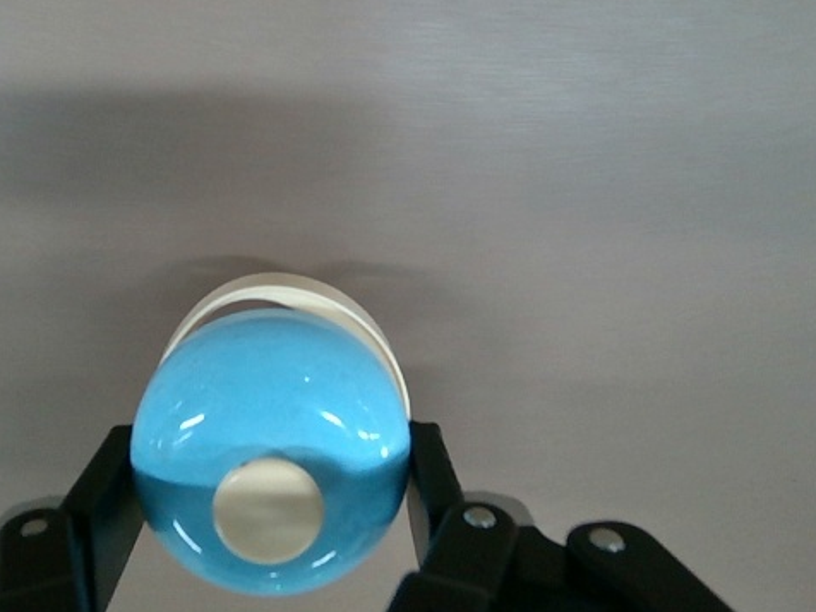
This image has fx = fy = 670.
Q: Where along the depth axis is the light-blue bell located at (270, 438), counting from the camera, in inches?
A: That's 5 inches.
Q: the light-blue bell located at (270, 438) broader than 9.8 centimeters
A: no
